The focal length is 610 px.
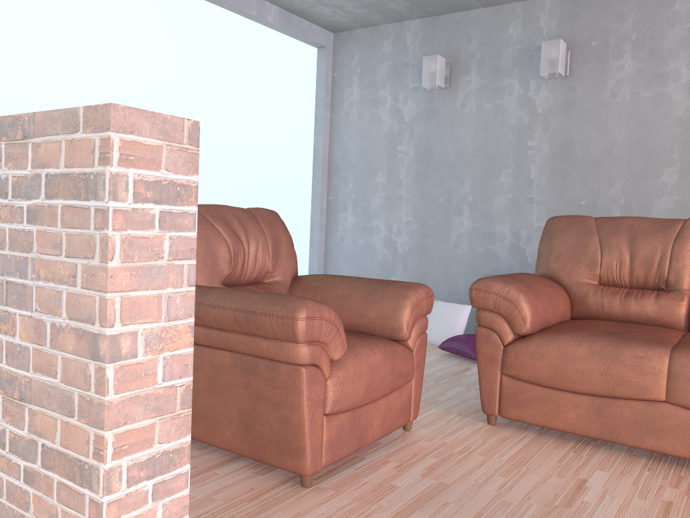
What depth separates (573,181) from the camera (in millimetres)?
4137

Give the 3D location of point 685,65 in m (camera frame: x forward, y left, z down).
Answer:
(3.74, -2.09, -1.18)

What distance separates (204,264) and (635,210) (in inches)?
113

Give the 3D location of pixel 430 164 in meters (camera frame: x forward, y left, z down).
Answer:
(4.74, -0.66, -0.74)

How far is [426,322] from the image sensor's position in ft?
8.48

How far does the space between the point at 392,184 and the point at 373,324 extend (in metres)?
2.60

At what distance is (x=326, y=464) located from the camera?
2.04 meters

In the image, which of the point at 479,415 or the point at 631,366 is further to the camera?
the point at 479,415

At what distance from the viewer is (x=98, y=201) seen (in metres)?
1.08

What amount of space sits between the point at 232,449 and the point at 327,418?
0.38m

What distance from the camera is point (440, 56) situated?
178 inches

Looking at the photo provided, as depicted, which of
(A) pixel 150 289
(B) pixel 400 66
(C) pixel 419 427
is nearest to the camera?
(A) pixel 150 289

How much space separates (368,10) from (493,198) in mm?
1710

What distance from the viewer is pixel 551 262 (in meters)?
3.21

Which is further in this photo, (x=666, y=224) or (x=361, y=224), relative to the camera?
(x=361, y=224)

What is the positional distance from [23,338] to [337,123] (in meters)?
4.25

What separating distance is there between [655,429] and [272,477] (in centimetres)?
144

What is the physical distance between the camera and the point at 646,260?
2956 millimetres

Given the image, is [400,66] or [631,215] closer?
[631,215]

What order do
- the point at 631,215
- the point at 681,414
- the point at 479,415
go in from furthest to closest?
the point at 631,215
the point at 479,415
the point at 681,414

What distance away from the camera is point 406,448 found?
239 centimetres

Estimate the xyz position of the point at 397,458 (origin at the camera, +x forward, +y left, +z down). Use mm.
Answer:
(2276, -196, 743)

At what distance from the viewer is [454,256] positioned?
465 centimetres
